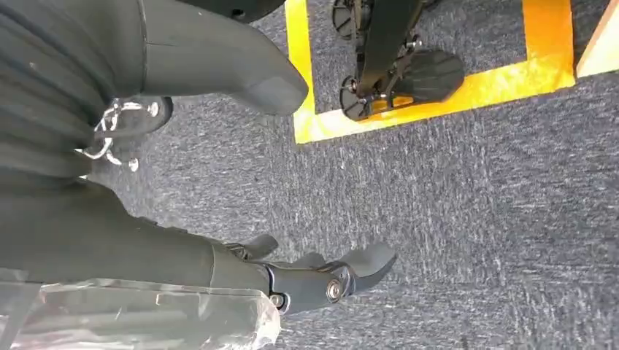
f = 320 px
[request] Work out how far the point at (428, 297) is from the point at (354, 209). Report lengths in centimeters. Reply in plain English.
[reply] Taking depth into account, the point at (428, 297) and the point at (354, 209) are 20.0 cm apart.
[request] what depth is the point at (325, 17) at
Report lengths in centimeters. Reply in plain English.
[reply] The picture puts the point at (325, 17) at a depth of 67.1 cm.
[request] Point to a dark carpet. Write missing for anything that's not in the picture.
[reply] (453, 212)
